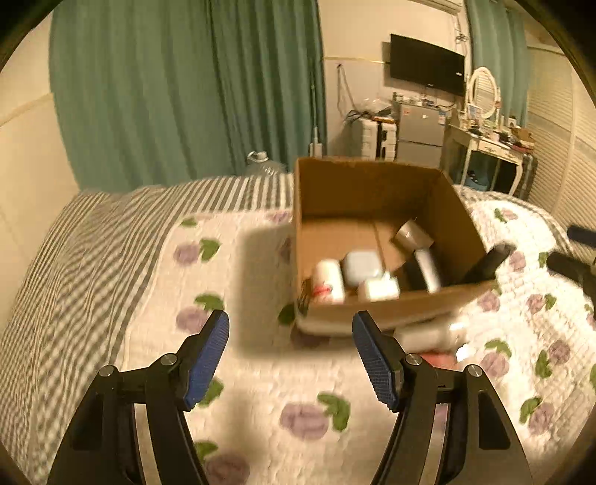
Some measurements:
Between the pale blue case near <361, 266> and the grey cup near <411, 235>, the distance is 10.3 centimeters.
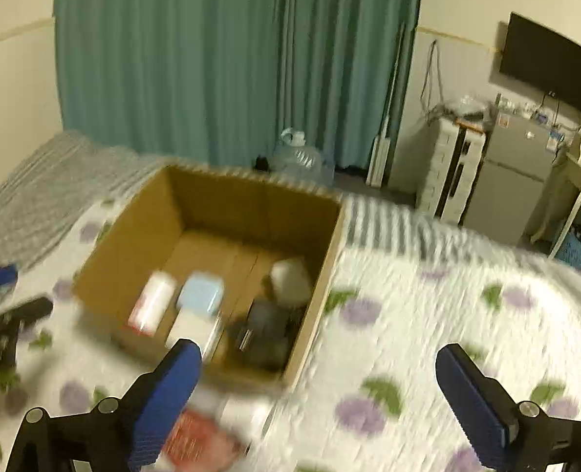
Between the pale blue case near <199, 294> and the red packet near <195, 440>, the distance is 15.6 centimeters.
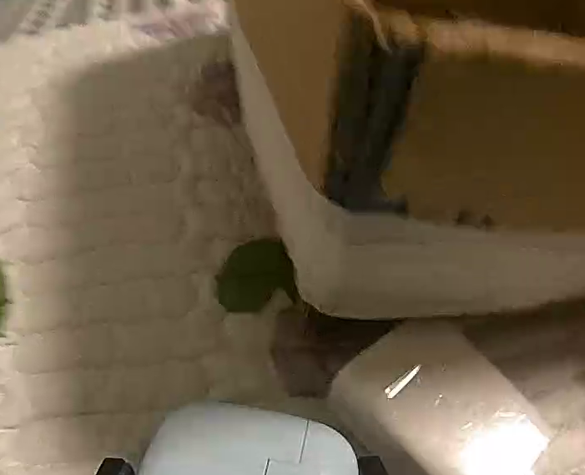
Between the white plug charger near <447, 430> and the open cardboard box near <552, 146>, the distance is 7.0 centimeters.
